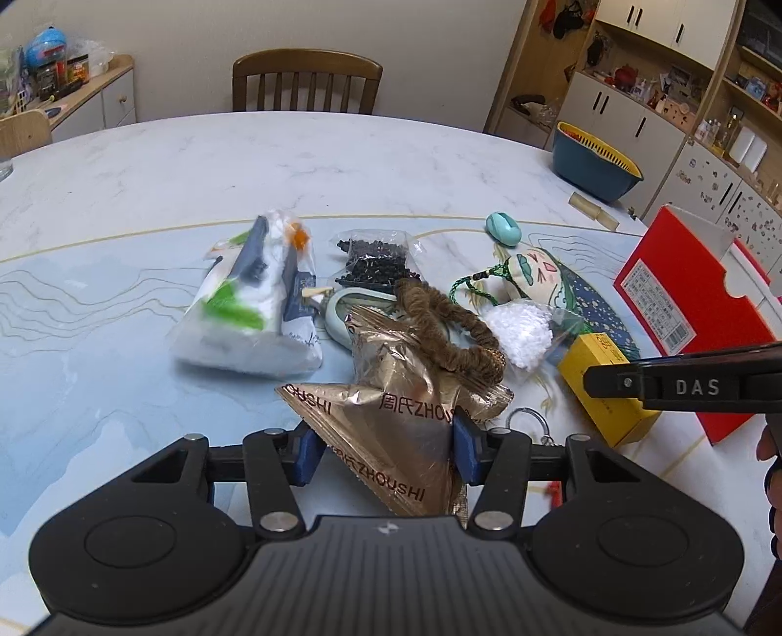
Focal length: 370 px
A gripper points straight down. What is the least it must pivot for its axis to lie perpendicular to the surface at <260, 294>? 27 degrees
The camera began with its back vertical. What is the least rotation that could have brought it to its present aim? 46 degrees
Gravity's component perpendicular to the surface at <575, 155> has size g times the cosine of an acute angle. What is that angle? 70 degrees
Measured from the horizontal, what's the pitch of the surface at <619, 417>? 89 degrees
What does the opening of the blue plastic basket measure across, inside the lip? 174 millimetres
